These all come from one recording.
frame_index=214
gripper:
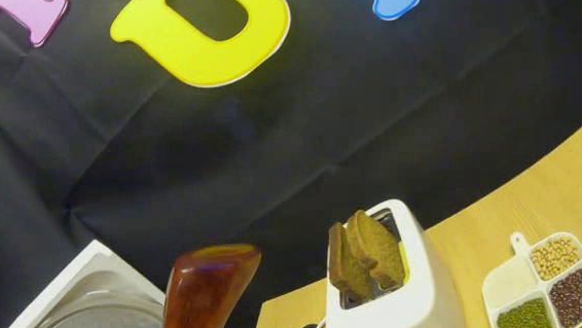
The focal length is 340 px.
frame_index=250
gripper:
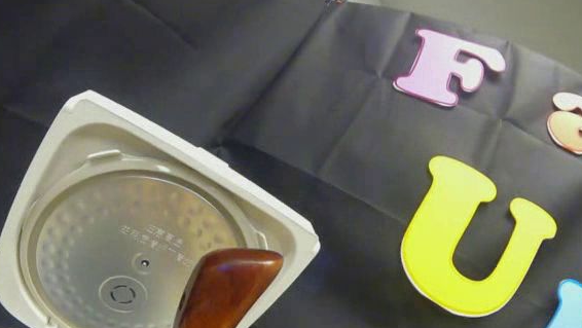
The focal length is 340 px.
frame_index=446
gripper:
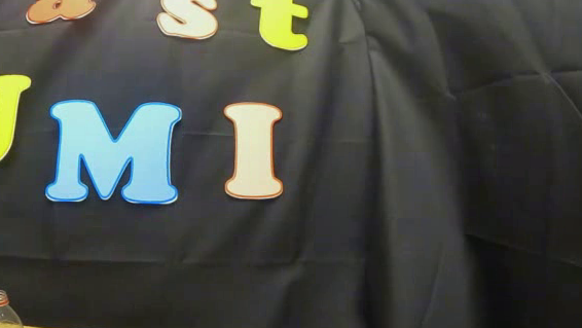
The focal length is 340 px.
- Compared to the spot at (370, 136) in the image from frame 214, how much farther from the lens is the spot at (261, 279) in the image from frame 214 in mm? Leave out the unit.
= 125
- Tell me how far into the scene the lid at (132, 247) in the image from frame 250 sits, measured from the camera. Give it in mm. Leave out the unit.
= 212
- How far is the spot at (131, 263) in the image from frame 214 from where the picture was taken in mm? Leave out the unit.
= 805
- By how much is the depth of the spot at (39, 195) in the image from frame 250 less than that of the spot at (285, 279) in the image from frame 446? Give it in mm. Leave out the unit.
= 725
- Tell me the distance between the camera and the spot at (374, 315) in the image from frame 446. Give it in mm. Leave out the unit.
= 739
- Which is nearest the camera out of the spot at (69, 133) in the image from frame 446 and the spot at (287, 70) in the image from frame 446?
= spot at (69, 133) in the image from frame 446
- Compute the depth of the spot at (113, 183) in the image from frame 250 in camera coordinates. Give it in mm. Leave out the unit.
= 195
